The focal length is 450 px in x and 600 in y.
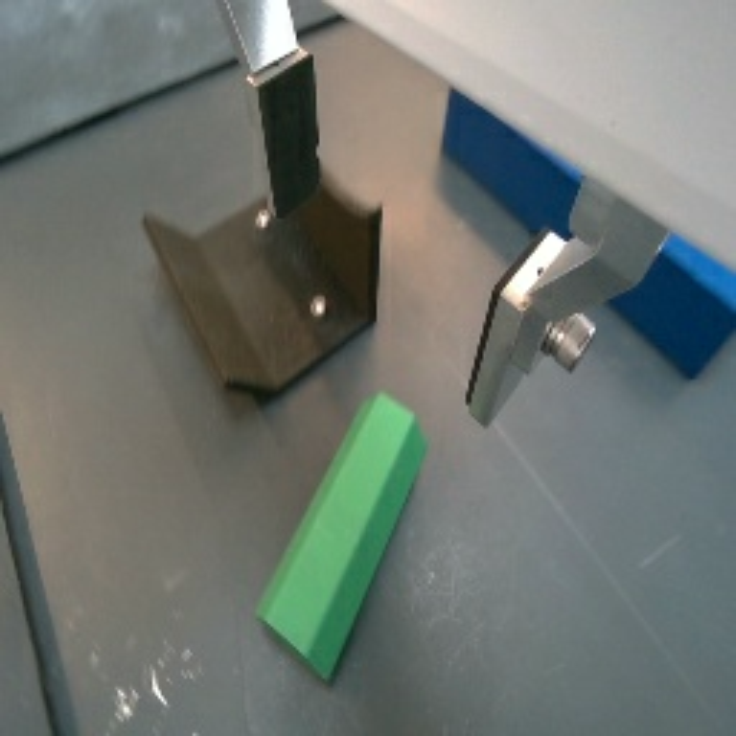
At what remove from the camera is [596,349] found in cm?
29.6

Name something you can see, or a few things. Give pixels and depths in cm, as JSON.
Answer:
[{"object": "dark brown fixture", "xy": [274, 283], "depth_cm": 30.7}]

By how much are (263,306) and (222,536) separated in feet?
0.38

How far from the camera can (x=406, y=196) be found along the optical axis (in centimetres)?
35.6

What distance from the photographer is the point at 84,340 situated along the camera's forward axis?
294 mm

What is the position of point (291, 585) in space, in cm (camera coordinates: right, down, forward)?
(-3.0, 7.1, 19.5)

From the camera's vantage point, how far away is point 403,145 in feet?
1.26

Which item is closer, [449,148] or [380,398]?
[380,398]

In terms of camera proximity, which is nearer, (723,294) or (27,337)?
(723,294)

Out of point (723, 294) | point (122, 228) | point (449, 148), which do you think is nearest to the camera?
point (723, 294)

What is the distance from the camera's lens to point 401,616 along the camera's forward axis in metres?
0.23

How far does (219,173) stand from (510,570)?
1.008 feet

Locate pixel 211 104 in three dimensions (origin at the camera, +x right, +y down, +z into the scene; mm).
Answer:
(-135, -179, 405)

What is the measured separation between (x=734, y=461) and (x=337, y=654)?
0.809 feet

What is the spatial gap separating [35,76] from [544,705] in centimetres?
49.1

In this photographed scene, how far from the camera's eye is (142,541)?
0.24 m

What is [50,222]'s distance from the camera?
33.9cm

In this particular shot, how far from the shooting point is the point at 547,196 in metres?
0.32
